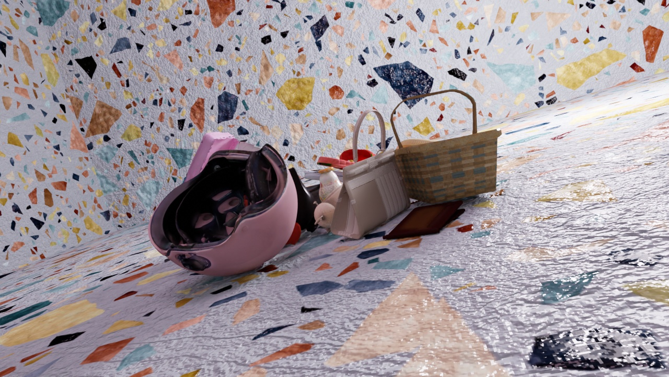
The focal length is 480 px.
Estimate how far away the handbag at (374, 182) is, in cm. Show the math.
Edges: (378, 111), (350, 238)
Actual size ≈ 22.5 cm
Size in pixels = √((378 - 350)² + (238 - 111)²) = 130 px
Depth = focal length × actual size / size in pixels = 480 × 22.5 / 130 = 83.1 cm
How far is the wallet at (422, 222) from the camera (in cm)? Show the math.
Edges: (383, 237), (462, 201)
Actual size ≈ 13.3 cm
Size in pixels = √((462 - 383)² + (237 - 201)²) = 87 px
Depth = focal length × actual size / size in pixels = 480 × 13.3 / 87 = 73.4 cm
